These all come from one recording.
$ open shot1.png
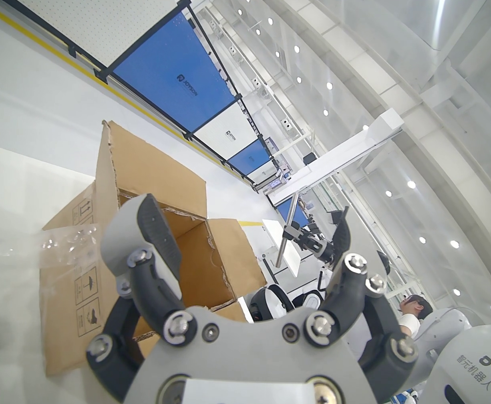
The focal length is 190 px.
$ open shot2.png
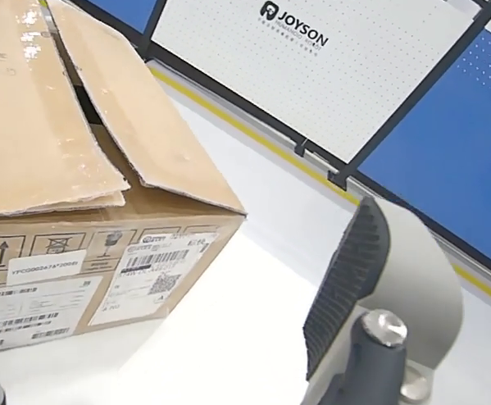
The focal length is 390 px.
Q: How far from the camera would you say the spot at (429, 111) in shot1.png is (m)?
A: That's 6.07 m.
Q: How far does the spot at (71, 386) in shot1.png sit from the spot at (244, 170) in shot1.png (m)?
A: 5.33 m or so.
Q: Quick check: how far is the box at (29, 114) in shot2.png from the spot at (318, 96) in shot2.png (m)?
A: 2.32 m or so.
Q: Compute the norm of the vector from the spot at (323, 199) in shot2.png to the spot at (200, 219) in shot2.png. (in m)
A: Looks like 1.95 m.
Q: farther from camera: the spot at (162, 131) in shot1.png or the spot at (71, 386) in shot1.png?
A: That's the spot at (162, 131) in shot1.png.
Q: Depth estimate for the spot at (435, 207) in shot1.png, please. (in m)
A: About 6.89 m.
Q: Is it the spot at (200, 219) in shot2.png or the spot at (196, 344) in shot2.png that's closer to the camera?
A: Closer: the spot at (200, 219) in shot2.png
